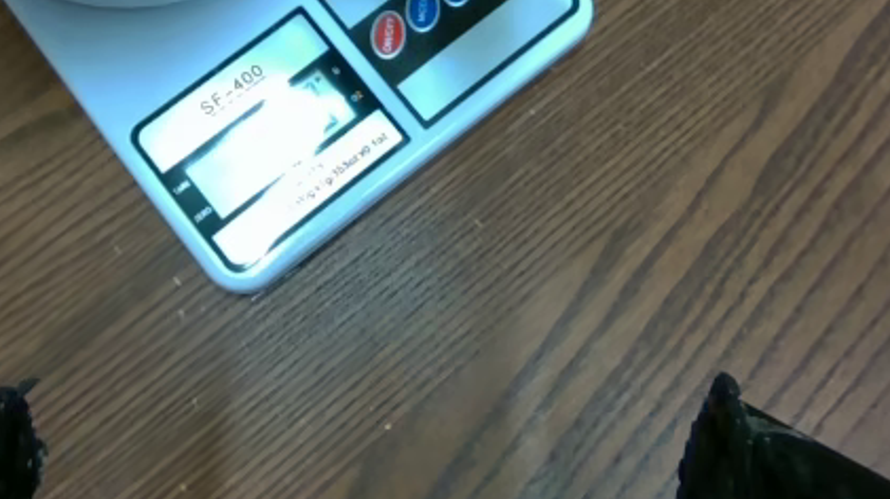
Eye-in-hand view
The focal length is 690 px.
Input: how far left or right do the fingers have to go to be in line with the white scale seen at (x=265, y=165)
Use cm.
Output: 3.2 cm left
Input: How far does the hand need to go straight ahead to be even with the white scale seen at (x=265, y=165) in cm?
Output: 12.0 cm
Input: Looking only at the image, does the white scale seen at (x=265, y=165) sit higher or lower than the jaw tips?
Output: higher
